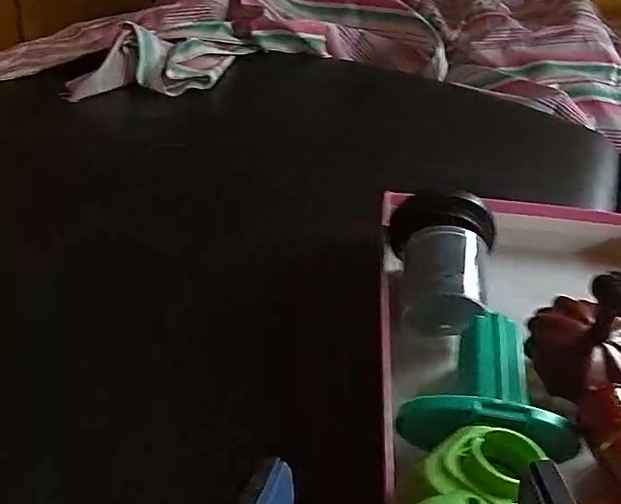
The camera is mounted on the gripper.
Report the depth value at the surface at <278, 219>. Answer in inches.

14.3 inches

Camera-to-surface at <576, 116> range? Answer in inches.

22.2 inches

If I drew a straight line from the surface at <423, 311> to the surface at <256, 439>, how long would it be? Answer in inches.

3.8 inches

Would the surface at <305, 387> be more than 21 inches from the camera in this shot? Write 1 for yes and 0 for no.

0

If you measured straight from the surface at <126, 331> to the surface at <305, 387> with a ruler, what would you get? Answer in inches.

4.1 inches

